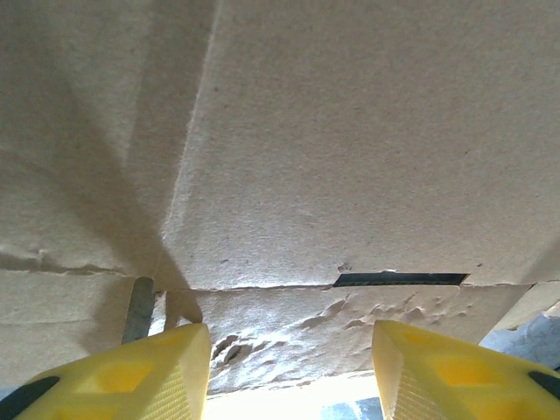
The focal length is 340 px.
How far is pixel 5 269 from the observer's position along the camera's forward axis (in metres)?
0.068

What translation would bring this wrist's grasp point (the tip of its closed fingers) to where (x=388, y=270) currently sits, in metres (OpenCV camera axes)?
(0.032, -0.016, 0.017)

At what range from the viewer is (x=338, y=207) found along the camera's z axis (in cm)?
8.5

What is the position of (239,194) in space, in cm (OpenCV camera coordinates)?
(-1.0, -0.3, 7.3)

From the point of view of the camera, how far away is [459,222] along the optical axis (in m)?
0.105

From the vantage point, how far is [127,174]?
6.3 centimetres

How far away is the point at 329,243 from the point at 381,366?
0.108 ft

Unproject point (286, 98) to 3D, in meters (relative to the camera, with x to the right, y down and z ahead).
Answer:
(0.000, -0.020, 0.062)

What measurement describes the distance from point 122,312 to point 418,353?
7.1 cm

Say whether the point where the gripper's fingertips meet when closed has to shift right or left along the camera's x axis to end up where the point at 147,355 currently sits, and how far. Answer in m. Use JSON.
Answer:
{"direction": "left", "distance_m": 0.030}

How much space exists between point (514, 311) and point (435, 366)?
0.137 metres

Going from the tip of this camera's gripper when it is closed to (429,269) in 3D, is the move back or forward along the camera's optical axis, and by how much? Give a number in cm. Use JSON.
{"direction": "forward", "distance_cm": 2.5}

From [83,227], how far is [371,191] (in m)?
0.064

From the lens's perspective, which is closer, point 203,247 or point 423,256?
point 203,247

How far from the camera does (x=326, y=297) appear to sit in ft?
0.356

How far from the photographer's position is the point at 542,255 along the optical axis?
138mm

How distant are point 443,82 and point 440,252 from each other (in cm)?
6.1

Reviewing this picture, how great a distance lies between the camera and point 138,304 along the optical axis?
86 millimetres

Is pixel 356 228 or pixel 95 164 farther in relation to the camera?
pixel 356 228

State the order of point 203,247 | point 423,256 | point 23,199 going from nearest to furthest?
point 23,199, point 203,247, point 423,256

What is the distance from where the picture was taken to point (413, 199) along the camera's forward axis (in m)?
0.091

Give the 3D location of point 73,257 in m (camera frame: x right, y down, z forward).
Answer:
(-0.044, 0.010, 0.072)

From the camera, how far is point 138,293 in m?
0.084

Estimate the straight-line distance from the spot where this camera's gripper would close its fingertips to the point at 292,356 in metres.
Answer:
0.039

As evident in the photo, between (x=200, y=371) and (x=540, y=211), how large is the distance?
0.389 feet

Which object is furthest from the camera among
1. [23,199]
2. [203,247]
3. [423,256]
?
[423,256]

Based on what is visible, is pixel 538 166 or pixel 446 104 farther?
pixel 538 166
